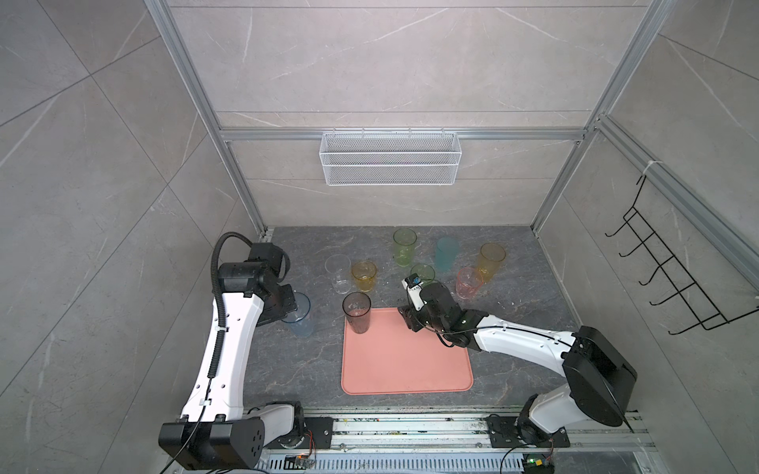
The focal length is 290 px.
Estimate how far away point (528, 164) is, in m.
1.05
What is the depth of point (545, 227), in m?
1.25
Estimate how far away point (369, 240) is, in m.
1.20
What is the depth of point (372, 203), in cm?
118.2
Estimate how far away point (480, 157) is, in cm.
103.0
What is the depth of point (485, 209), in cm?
121.3
